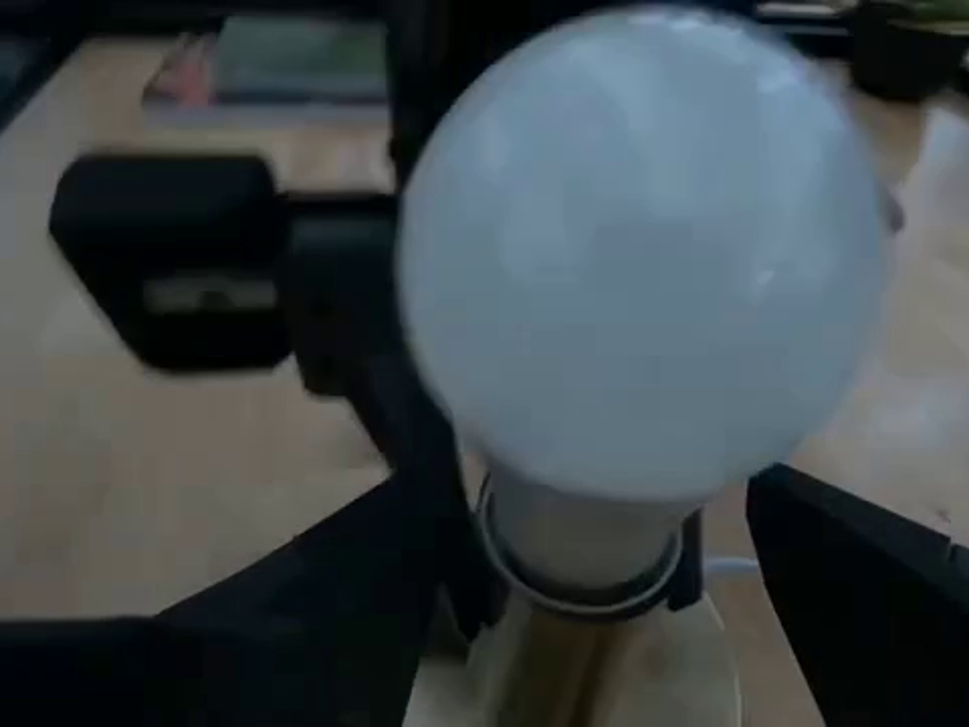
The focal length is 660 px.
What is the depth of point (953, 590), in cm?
6.3
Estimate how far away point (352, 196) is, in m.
0.14
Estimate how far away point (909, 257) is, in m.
0.36
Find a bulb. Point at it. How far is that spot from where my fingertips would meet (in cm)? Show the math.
Where the fingertips would meet: pixel (601, 479), depth: about 10.9 cm
Bulb: pixel (640, 261), depth: about 5.5 cm
Forward = object depth - fingertip depth = 5.5 - 10.9 = -5.4 cm
Right of the fingertips: about -0.2 cm
Down from the fingertips: about -2.7 cm
Total distance = sqrt(forward^2 + right^2 + down^2) = sqrt((-5.4)^2 + (-0.2)^2 + (-2.7)^2) = 6.0 cm
